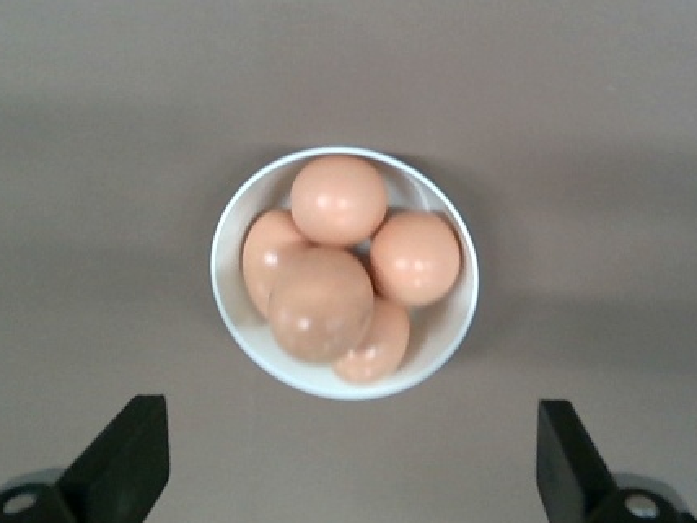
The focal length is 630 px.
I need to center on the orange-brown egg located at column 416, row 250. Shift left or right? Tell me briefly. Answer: Right, that's it.
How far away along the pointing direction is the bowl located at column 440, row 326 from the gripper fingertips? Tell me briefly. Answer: Close to 5.0in.
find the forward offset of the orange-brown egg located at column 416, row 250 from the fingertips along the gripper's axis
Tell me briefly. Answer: Approx. 4.3in.
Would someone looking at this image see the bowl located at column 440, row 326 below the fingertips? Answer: No.
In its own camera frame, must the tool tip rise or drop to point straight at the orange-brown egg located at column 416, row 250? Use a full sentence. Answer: Head up to aim at the orange-brown egg located at column 416, row 250.
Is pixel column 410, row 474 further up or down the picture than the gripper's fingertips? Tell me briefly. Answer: Pixel column 410, row 474 is further down in the picture.
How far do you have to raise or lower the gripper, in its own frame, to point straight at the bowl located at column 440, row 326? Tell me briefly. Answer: It's 0.9in down.
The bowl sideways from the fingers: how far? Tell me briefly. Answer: Maybe 1.2in right.
